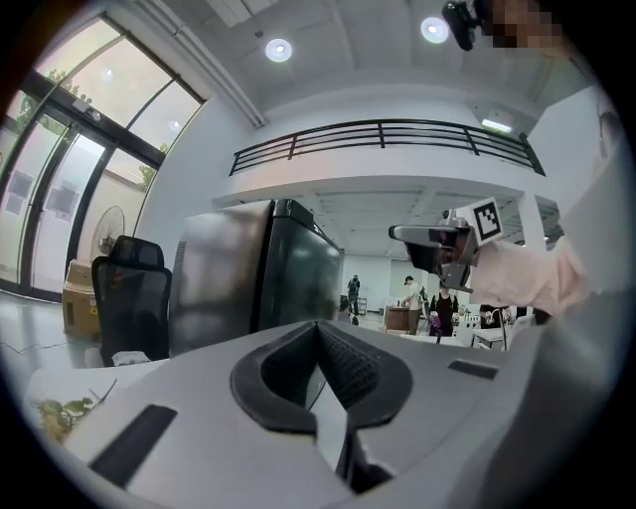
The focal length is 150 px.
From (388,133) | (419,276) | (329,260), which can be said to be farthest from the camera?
(419,276)

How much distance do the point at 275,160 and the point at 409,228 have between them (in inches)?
115.81

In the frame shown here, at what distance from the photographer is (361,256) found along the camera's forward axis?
5943 millimetres

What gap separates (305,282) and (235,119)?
453.1cm

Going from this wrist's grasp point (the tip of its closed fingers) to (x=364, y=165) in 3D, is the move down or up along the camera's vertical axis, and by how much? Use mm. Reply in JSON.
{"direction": "up", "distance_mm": 1130}

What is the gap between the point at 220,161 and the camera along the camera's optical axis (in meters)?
2.67

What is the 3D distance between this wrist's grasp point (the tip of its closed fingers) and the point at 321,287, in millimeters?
232

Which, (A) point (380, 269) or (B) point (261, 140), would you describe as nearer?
(B) point (261, 140)

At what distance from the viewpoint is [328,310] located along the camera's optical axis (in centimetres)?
39.9

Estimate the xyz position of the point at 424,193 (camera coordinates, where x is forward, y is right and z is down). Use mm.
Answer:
(2011, 1751, -894)

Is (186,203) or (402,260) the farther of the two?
(402,260)

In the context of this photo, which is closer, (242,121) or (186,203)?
(186,203)

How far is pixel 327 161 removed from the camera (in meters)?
1.93

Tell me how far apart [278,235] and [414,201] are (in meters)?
3.00

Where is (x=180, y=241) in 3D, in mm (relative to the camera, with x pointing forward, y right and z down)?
(337, -383, -22)

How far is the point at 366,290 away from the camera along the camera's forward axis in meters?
5.64

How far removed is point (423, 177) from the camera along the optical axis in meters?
1.48

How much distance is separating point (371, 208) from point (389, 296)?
3947 millimetres

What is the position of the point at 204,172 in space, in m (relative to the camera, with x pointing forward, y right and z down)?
(2.396, -2.241, -1.537)

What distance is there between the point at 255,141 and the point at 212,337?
4.17m

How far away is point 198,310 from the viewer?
248 millimetres

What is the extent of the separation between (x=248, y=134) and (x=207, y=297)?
15.084 ft

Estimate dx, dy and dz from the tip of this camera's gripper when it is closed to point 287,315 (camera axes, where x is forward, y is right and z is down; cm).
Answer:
(10.5, -5.1, 4.9)

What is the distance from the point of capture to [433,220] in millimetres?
2865

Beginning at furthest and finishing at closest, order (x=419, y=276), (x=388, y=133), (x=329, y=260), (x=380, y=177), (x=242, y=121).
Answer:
(x=419, y=276)
(x=242, y=121)
(x=388, y=133)
(x=380, y=177)
(x=329, y=260)

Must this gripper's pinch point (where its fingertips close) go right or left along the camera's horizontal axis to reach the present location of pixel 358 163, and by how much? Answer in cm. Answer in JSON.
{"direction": "right", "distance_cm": 54.8}

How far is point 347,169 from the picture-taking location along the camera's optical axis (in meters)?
1.80
